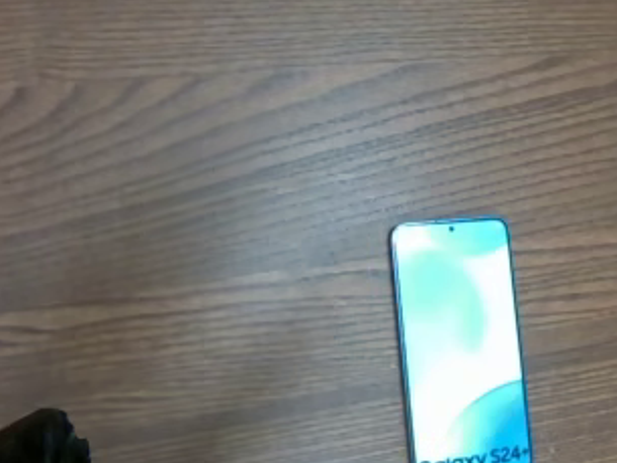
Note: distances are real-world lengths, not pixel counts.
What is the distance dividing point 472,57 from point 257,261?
0.188 m

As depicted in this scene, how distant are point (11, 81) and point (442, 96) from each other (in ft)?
0.810

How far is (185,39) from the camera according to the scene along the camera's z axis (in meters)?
0.394

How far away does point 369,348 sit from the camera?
390 mm

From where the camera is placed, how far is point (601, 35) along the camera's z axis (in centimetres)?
42.6

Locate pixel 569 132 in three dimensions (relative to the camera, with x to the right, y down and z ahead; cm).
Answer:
(17.4, -6.6, 41.7)

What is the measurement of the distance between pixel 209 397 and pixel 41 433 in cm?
29.4

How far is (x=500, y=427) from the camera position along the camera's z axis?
387mm

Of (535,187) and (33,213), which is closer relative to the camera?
(33,213)

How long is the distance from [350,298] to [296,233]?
50 millimetres

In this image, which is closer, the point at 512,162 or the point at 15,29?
the point at 15,29

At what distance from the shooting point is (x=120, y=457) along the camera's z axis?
0.372 m

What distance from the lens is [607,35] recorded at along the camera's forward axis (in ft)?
1.399

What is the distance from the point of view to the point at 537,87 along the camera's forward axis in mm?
417

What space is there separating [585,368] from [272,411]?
0.199m

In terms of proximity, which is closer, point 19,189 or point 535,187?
point 19,189

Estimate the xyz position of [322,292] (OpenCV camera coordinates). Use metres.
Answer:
(0.010, 0.035, 0.390)

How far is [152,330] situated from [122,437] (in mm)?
58

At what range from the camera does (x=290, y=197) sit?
39.3cm

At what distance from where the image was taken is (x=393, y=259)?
39.1 centimetres

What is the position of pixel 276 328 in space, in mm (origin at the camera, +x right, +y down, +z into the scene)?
(-17, 56, 386)
